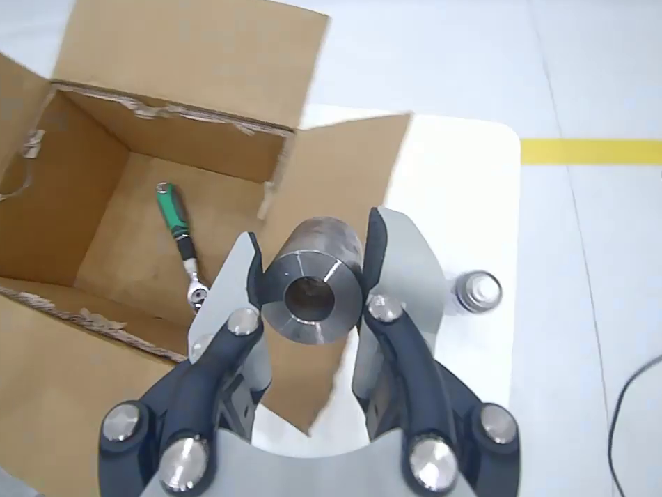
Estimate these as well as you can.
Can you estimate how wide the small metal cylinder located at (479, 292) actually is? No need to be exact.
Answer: The small metal cylinder located at (479, 292) measures 4 centimetres across.
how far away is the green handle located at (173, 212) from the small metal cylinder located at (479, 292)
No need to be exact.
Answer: The straight-line distance between the small metal cylinder located at (479, 292) and the green handle located at (173, 212) is 40 centimetres.
